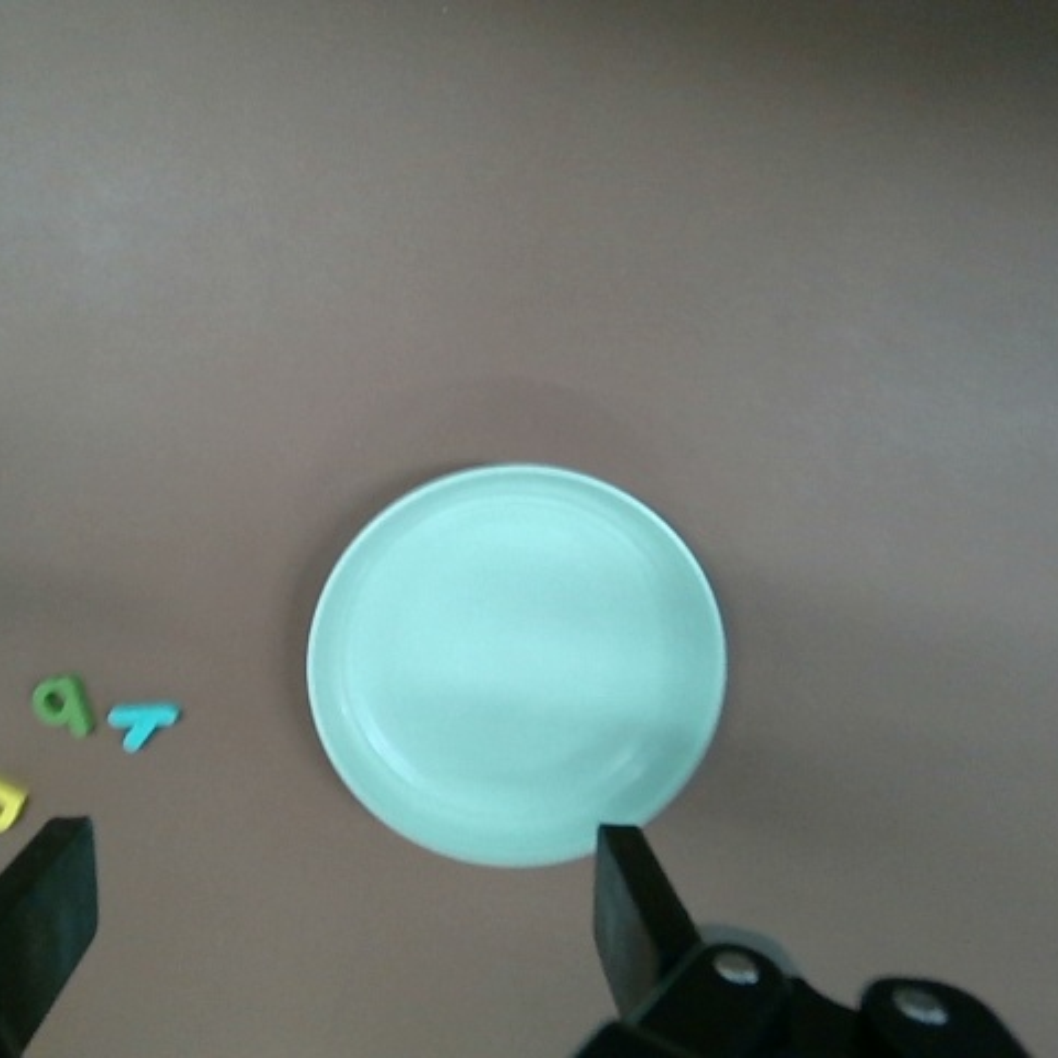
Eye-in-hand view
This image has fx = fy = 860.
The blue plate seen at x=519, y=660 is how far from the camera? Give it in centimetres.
It's 42.3cm away.
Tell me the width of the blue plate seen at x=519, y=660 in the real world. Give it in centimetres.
19.7cm, roughly.
